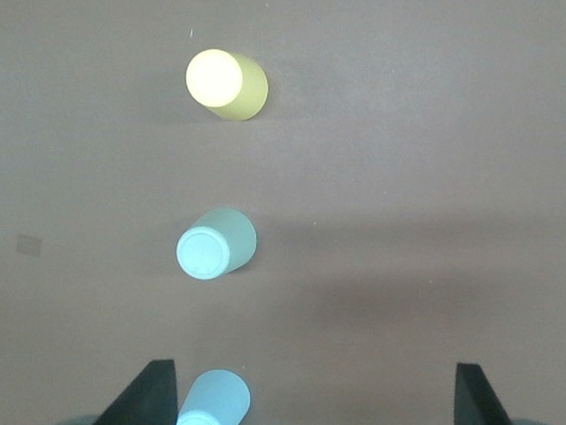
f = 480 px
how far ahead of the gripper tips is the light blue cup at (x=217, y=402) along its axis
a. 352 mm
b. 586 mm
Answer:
a. 352 mm
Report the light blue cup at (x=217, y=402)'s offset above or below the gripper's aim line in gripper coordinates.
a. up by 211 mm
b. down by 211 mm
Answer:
b. down by 211 mm
